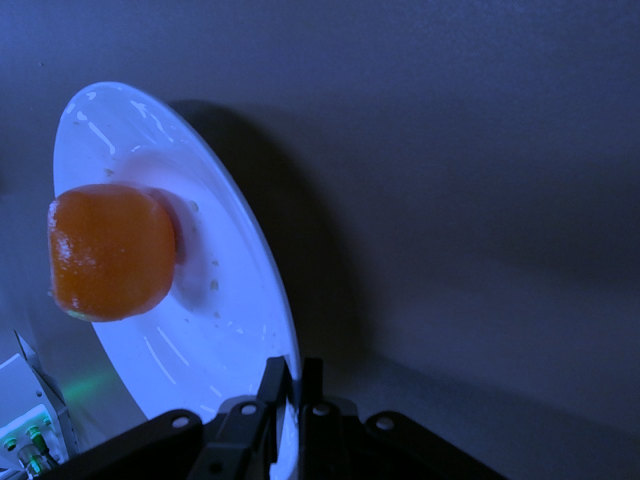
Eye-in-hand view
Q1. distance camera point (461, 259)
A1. approximately 4.9 in

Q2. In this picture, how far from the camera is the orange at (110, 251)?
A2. approximately 7.3 in

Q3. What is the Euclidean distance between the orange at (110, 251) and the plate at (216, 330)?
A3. approximately 2.8 in

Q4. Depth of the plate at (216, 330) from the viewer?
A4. approximately 8.7 in

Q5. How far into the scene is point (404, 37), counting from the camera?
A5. approximately 4.5 in

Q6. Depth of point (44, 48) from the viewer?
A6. approximately 10.5 in

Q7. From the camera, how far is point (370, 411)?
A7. approximately 6.7 in

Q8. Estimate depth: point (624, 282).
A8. approximately 3.9 in

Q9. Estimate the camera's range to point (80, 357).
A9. approximately 17.9 in

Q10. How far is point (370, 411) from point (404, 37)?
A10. approximately 5.8 in

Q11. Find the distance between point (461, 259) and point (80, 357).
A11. approximately 19.2 in

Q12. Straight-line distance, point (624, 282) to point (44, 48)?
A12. approximately 13.8 in

